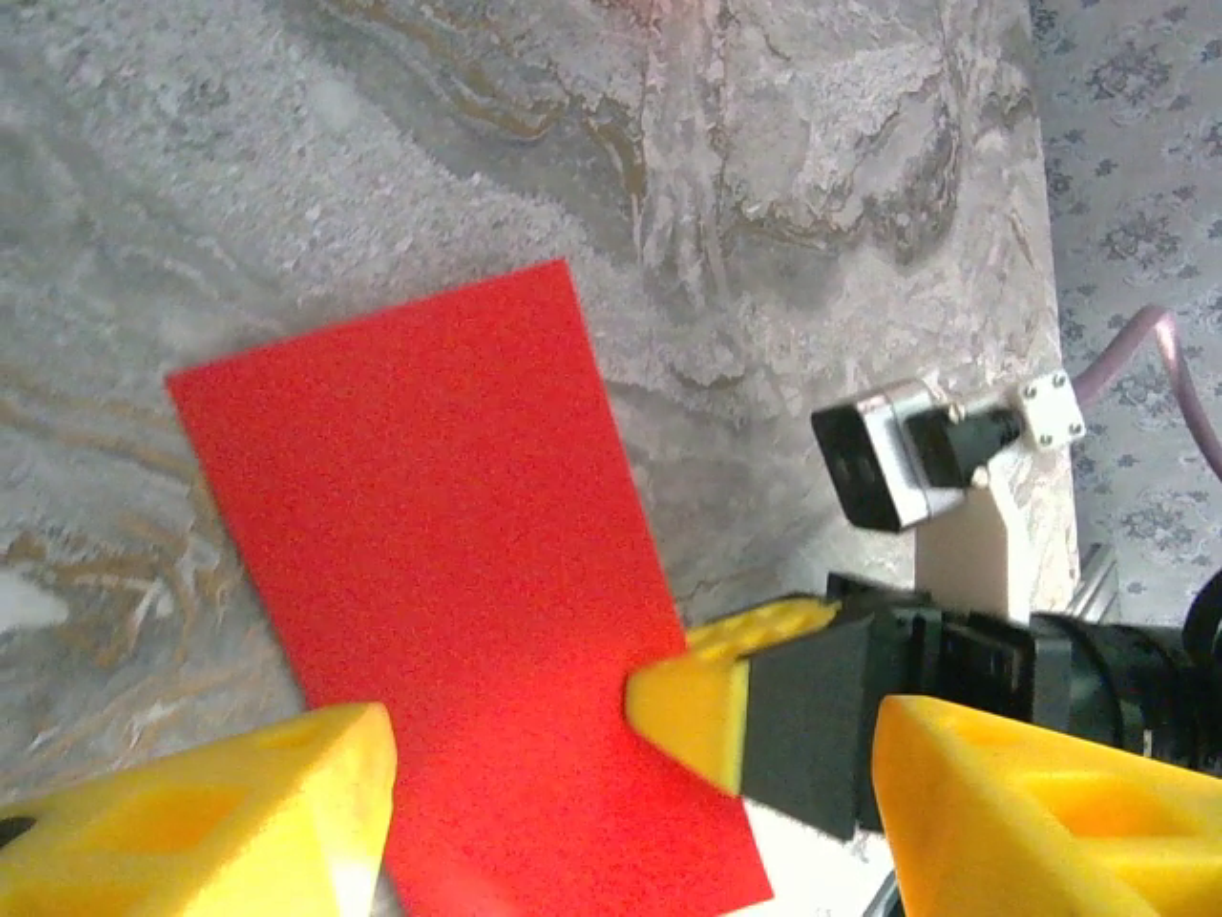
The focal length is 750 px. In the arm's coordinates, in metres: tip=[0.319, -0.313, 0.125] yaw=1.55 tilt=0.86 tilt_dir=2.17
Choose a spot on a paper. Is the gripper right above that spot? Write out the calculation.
Paper: pixel (421, 554)
Spot straight below the gripper: (309, 617)
Gap right in the image ≈ 0.026 m
Gap up in the image ≈ 0.013 m
Image right, in the arm's axes = (cos(yaw), sin(yaw)) = (cos(1.55), sin(1.55)) = (0.021, 1.000)
Image up, in the arm's axes = (-sin(yaw), cos(yaw)) = (-1.000, 0.021)
Move = gap right × image right + gap up × image up = 0.026 × (0.021, 1.000) + 0.013 × (-1.000, 0.021) = (-0.012, 0.026) m
New position = tip + move = (0.319, -0.313) + (-0.012, 0.026) = (0.307, -0.287) m
Length of the move = √((-0.012)² + 0.026²) = 0.029 m
Lined up (within 0.02 m)? 0.029 ≥ 0.02, so no
